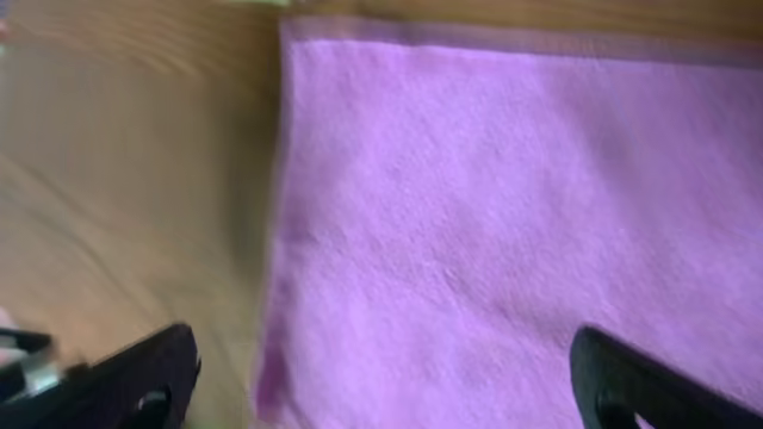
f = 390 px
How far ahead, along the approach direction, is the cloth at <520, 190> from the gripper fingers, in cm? Approximately 12.3 cm.
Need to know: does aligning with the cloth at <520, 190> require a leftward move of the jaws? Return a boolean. false
